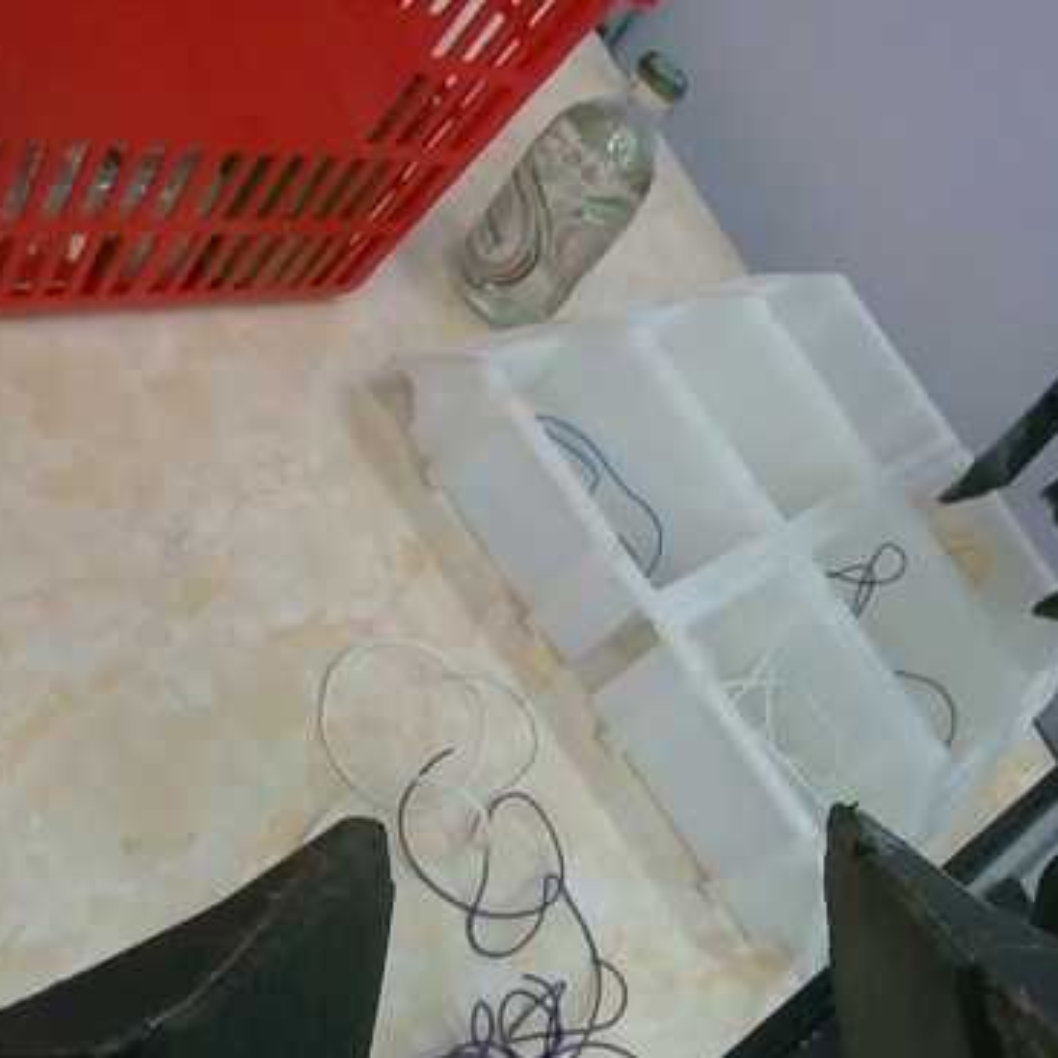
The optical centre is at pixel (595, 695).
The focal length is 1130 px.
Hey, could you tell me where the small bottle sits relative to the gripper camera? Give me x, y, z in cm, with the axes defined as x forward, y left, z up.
[57.9, 1.3, 25.8]
